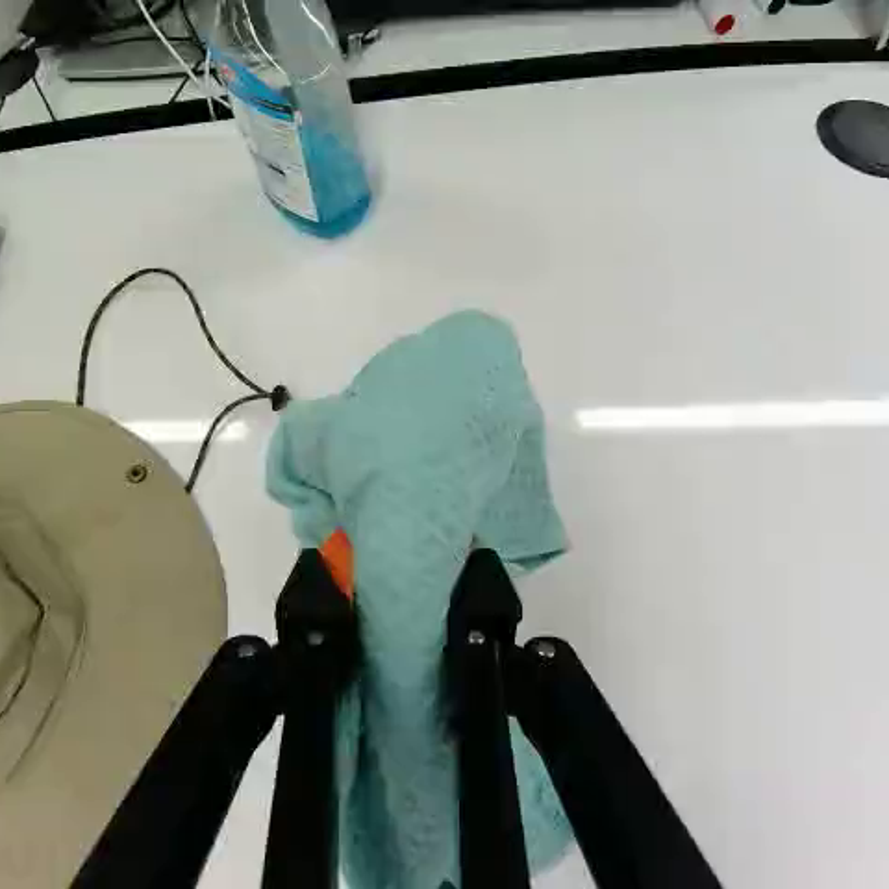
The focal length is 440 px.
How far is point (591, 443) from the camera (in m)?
0.281
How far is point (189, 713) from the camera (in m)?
0.106
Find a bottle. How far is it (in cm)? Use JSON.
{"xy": [275, 47], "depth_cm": 24.4}
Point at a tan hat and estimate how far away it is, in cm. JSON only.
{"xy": [8, 619], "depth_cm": 22.2}
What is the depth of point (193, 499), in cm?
29.2
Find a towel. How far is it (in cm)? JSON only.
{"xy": [419, 462], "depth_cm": 11.2}
